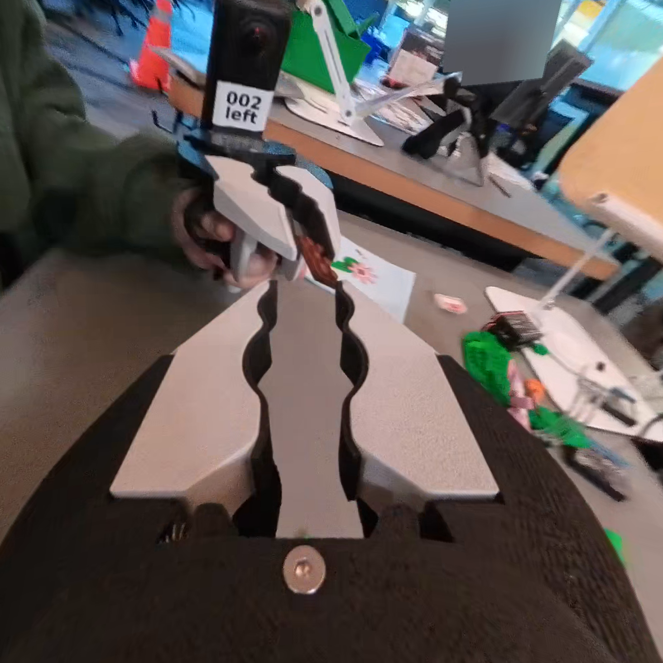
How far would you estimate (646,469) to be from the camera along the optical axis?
0.390 m

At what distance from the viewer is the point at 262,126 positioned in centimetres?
25.9

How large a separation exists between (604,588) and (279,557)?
46mm

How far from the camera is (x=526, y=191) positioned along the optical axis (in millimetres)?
824

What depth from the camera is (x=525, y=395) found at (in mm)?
296

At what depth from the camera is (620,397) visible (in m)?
0.441

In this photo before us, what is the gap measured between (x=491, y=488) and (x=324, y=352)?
24.7cm

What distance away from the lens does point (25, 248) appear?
10.00 inches

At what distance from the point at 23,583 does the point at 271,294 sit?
0.091 meters

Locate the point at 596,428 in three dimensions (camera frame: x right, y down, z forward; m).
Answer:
(0.269, 0.097, 0.400)

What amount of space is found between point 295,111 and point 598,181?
39.3 cm

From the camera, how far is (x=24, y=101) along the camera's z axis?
25.6cm

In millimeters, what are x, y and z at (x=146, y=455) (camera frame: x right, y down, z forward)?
(-36, 24, 69)

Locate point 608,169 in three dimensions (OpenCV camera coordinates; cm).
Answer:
(30.8, -18.4, 42.5)

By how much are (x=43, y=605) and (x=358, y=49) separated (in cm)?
89.3

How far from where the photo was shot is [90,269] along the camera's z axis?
26.7 cm

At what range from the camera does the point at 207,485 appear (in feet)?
0.214

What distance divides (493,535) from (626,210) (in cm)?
46.7
